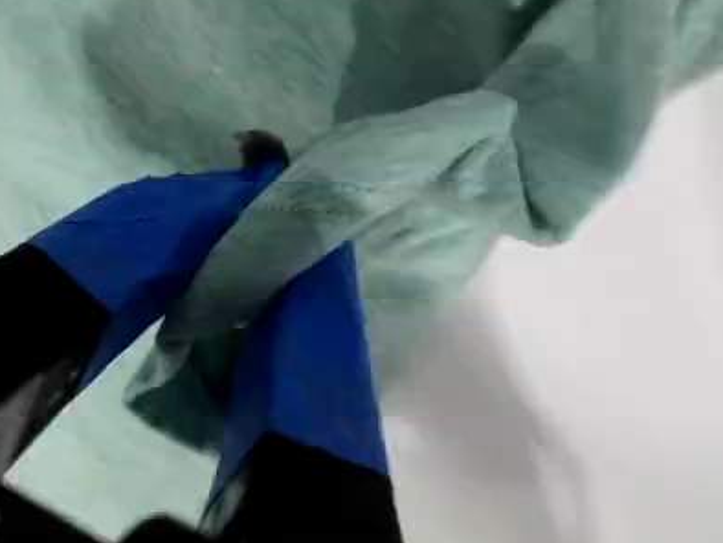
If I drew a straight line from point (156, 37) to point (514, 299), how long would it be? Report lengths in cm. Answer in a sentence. A straight line from point (156, 37) to point (514, 299) would be 10.7 centimeters long.
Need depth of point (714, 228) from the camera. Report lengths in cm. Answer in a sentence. The camera sees point (714, 228) at a depth of 18.9 centimeters.
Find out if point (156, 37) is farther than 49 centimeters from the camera No
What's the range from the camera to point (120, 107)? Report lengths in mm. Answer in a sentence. Measured from the camera, point (120, 107) is 228 millimeters away.
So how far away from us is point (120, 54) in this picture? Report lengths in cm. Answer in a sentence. Relative to the camera, point (120, 54) sits at a depth of 22.1 centimeters.
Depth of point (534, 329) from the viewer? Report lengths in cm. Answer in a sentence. Point (534, 329) lies at roughly 21.2 centimeters from the camera.
